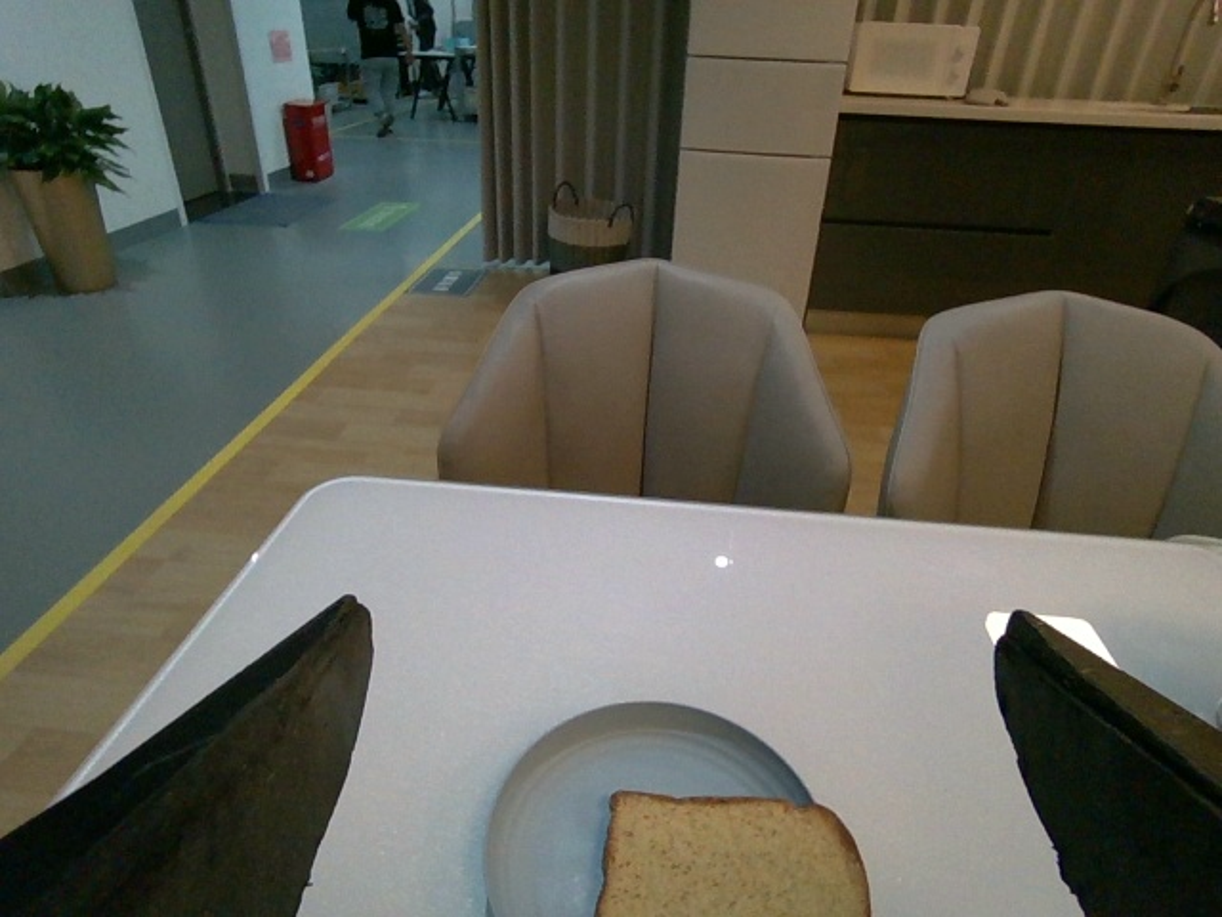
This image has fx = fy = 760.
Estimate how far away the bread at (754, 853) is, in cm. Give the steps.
Actual span ≈ 13.6 cm
Opposite edges: (604, 853), (858, 853)
Span in the image = 858 − 604 = 254 px
Depth = focal length × actual span ÷ span in the image = 760 × 13.6 ÷ 254 = 40.7 cm
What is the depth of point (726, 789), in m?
0.469
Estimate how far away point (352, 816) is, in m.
0.457
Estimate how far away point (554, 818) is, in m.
0.450
